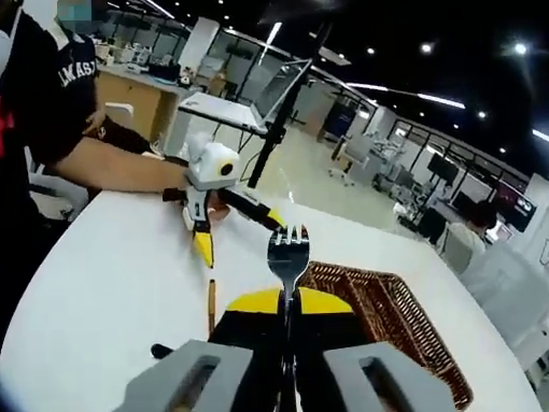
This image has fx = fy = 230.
- How much extra distance from the camera does the surface at [125, 72] have compared with the surface at [265, 114]?
A) 1.469 m
B) 0.748 m
C) 5.673 m
D) 2.887 m
- B)
- Estimate how far from the lens the steel fork at [286, 254] is.
A) 0.077 m
B) 0.135 m
C) 0.044 m
- B)
- From the camera, how far is the surface at [195, 221]?
A) 0.154 m
B) 0.307 m
- B)
